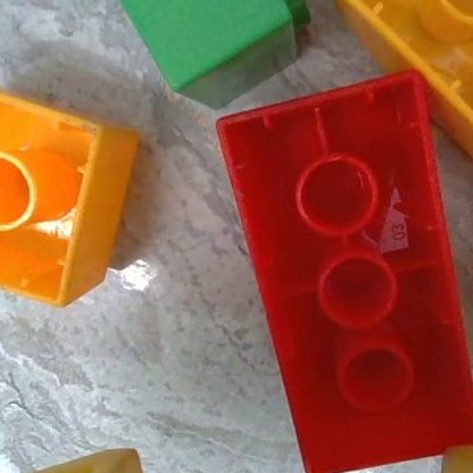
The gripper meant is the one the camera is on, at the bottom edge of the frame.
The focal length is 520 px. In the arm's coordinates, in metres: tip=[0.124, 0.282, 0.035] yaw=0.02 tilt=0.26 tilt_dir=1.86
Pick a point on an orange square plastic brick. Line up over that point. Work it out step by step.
Orange square plastic brick: at (12, 183)
Going straight down, the gripper lands at: (295, 472)
Error right in the picture ≈ -0.052 m
Error up in the picture ≈ 0.052 m
Picture right, in the arm's axes = (cos(yaw), sin(yaw)) = (cos(0.02), sin(0.02)) = (1.000, 0.020)
Picture up, in the arm's axes = (-sin(yaw), cos(yaw)) = (-0.020, 1.000)
Move = error right * picture right + error up * picture up = -0.052 * (1.000, 0.020) + 0.052 * (-0.020, 1.000) = (-0.053, 0.051) m
Goal = tip + move = (0.124, 0.282) + (-0.053, 0.051) = (0.071, 0.333) m
Length of the move = sqrt((-0.053)^2 + 0.051^2) = 0.074 m
Already lined up (within 0.02 m)? 0.074 >= 0.02, so no
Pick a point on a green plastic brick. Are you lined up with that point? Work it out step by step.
Green plastic brick: at (217, 20)
Going straight down, the gripper lands at: (295, 472)
Error right in the picture ≈ -0.009 m
Error up in the picture ≈ 0.073 m
Picture right, in the arm's axes = (cos(yaw), sin(yaw)) = (cos(0.02), sin(0.02)) = (1.000, 0.020)
Picture up, in the arm's axes = (-sin(yaw), cos(yaw)) = (-0.020, 1.000)
Move = error right * picture right + error up * picture up = -0.009 * (1.000, 0.020) + 0.073 * (-0.020, 1.000) = (-0.010, 0.073) m
Goal = tip + move = (0.124, 0.282) + (-0.010, 0.073) = (0.114, 0.355) m
Length of the move = sqrt((-0.010)^2 + 0.073^2) = 0.074 m
Lined up (within 0.02 m)? 0.074 >= 0.02, so no
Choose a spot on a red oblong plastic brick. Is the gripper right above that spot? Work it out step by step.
Red oblong plastic brick: at (333, 170)
Going straight down, the gripper lands at: (295, 472)
Error right in the picture ≈ 0.007 m
Error up in the picture ≈ 0.053 m
Picture right, in the arm's axes = (cos(yaw), sin(yaw)) = (cos(0.02), sin(0.02)) = (1.000, 0.020)
Picture up, in the arm's axes = (-sin(yaw), cos(yaw)) = (-0.020, 1.000)
Move = error right * picture right + error up * picture up = 0.007 * (1.000, 0.020) + 0.053 * (-0.020, 1.000) = (0.006, 0.053) m
Goal = tip + move = (0.124, 0.282) + (0.006, 0.053) = (0.130, 0.335) m
Length of the move = sqrt(0.006^2 + 0.053^2) = 0.053 m
Lined up (within 0.02 m)? 0.053 >= 0.02, so no
